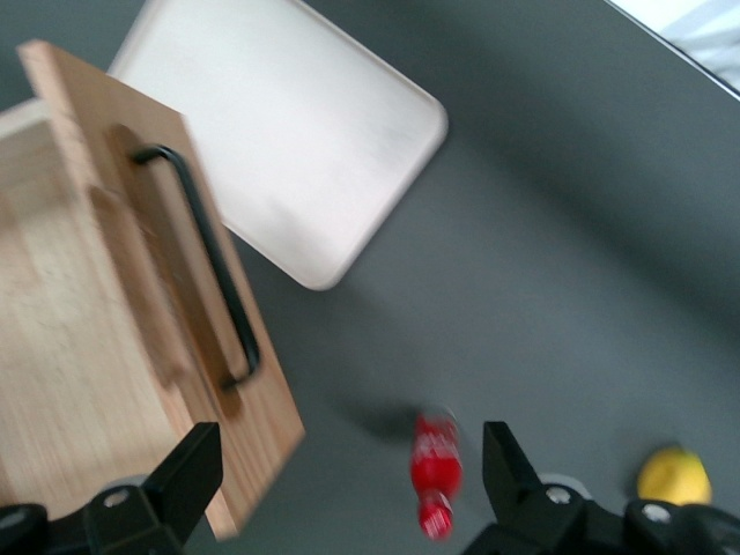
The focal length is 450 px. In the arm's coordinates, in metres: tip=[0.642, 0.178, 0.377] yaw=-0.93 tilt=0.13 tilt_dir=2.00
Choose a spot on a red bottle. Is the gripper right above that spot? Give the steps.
Red bottle: at (435, 457)
Going straight down, the gripper lands at: (410, 288)
Offset right in the picture ≈ 0.030 m
Offset up in the picture ≈ -0.155 m
Picture right, in the arm's axes = (cos(yaw), sin(yaw)) = (cos(-0.93), sin(-0.93)) = (0.598, -0.802)
Picture up, in the arm's axes = (-sin(yaw), cos(yaw)) = (0.802, 0.598)
Move = offset right * picture right + offset up * picture up = 0.030 * (0.598, -0.802) + (-0.155) * (0.802, 0.598) = (-0.106, -0.117) m
Goal = tip + move = (0.642, 0.178) + (-0.106, -0.117) = (0.536, 0.061) m
Distance to move = sqrt((-0.106)^2 + (-0.117)^2) = 0.158 m
Lined up (within 0.02 m)? 0.158 >= 0.02, so no
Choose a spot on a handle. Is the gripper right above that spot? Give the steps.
Handle: at (147, 153)
Going straight down, the gripper lands at: (410, 288)
Offset right in the picture ≈ -0.143 m
Offset up in the picture ≈ 0.121 m
Picture right, in the arm's axes = (cos(yaw), sin(yaw)) = (cos(-0.93), sin(-0.93)) = (0.598, -0.802)
Picture up, in the arm's axes = (-sin(yaw), cos(yaw)) = (0.802, 0.598)
Move = offset right * picture right + offset up * picture up = -0.143 * (0.598, -0.802) + 0.121 * (0.802, 0.598) = (0.012, 0.187) m
Goal = tip + move = (0.642, 0.178) + (0.012, 0.187) = (0.654, 0.365) m
Distance to move = sqrt(0.012^2 + 0.187^2) = 0.187 m
Lined up (within 0.02 m)? 0.187 >= 0.02, so no
